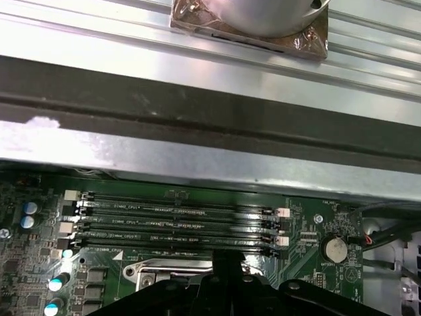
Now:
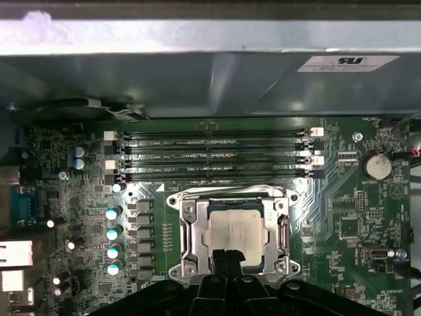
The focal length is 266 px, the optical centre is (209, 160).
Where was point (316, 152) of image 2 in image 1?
[281, 231]
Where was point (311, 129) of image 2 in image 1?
[278, 209]
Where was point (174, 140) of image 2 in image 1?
[140, 205]
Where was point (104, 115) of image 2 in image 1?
[69, 171]
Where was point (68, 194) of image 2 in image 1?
[5, 256]
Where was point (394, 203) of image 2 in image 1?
[349, 286]
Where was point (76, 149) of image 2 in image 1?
[28, 205]
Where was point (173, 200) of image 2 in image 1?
[130, 271]
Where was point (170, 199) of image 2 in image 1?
[128, 269]
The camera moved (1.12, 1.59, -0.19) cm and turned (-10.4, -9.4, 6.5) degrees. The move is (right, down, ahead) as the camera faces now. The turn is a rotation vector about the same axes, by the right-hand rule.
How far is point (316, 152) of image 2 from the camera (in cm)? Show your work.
Match in image 1: (281, 231)
Lens distortion: small
With the camera's turn undone = (281, 231) rotated by (10.4, 9.4, -6.5) degrees = (333, 173)
Parallax in y = 173 - 152 = 21 px
Pixels from centre = 173 - 160 = 13 px
Depth = (focal length · move down - pixels from centre · move ahead) / parallax = (266 · 1.59 - 13 · (-0.19)) / 21 = (422.94 - (-2.47)) / 21 = 425.41 / 21 = 20.3 cm
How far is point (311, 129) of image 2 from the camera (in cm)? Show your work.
Match in image 1: (278, 209)
Lens distortion: small
With the camera's turn undone = (278, 209) rotated by (10.4, 9.4, -6.5) degrees = (328, 151)
Parallax in y = 151 - 129 = 22 px
Pixels from centre = 151 - 160 = -9 px
Depth = (focal length · move down - pixels from centre · move ahead) / parallax = (266 · 1.59 - (-9) · (-0.19)) / 22 = (422.94 - 1.71) / 22 = 421.23 / 22 = 19.1 cm
